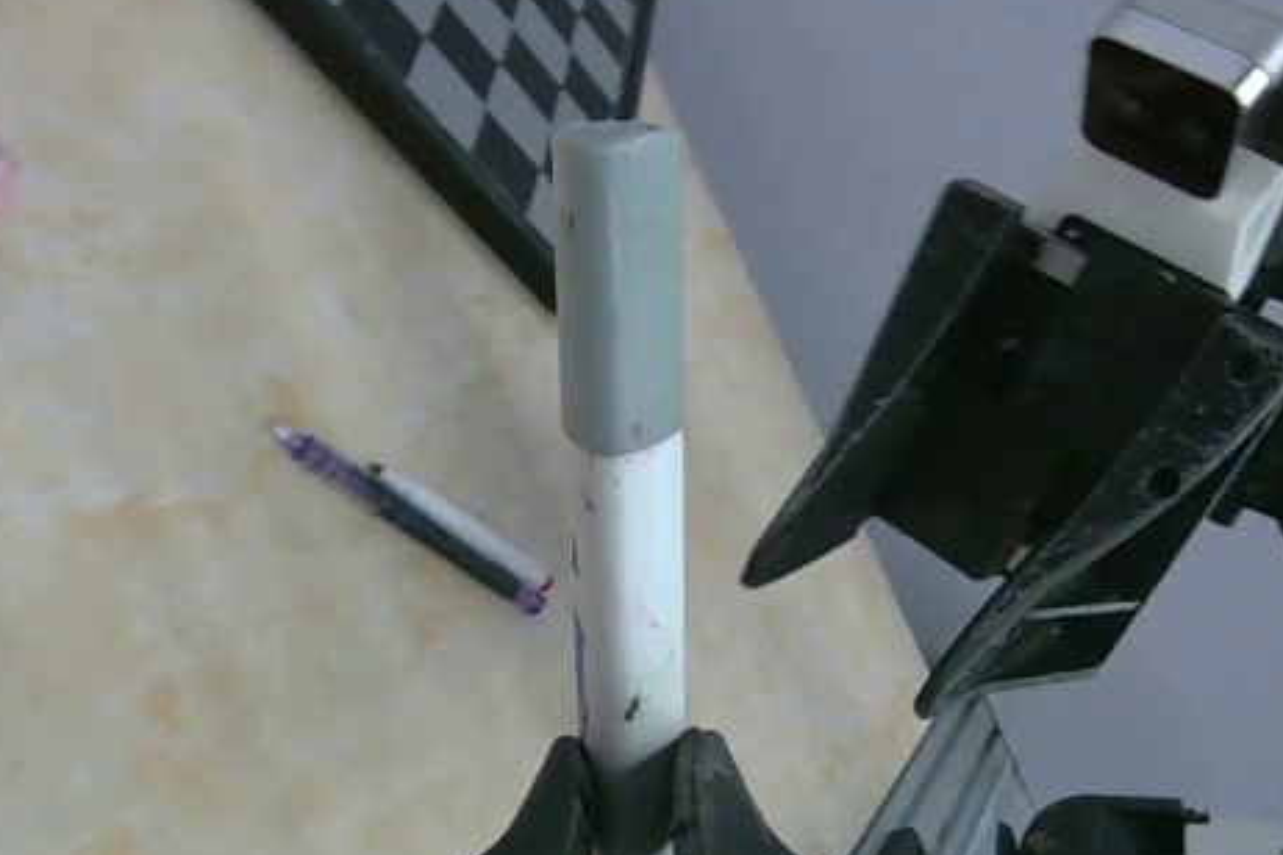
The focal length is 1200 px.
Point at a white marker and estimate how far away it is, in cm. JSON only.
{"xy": [612, 159], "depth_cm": 11.1}
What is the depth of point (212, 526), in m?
0.337
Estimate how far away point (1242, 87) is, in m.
0.264
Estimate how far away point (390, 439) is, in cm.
41.3
